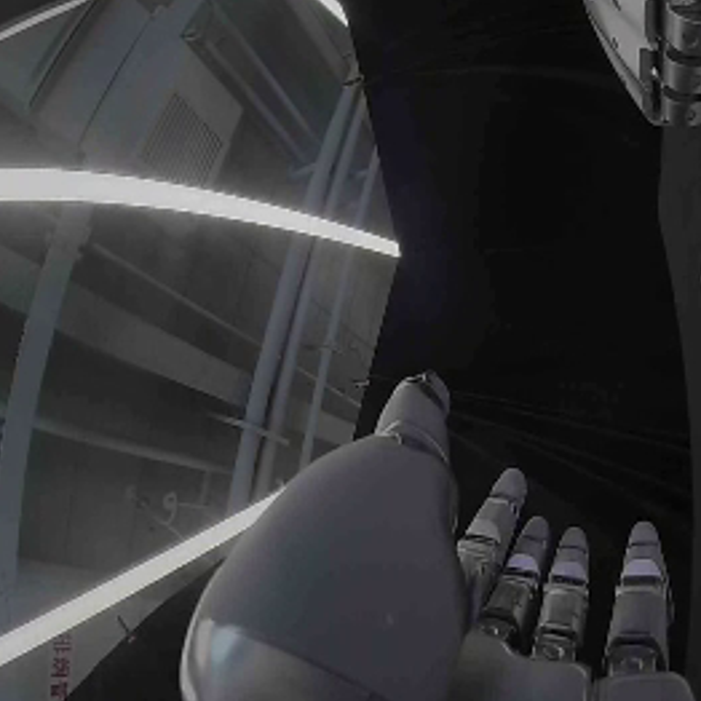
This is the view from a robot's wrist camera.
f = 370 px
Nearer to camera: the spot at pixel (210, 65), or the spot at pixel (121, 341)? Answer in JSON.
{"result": "spot at pixel (121, 341)"}

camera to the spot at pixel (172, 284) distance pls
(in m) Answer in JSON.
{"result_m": 2.50}

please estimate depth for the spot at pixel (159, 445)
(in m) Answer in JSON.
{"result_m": 2.45}

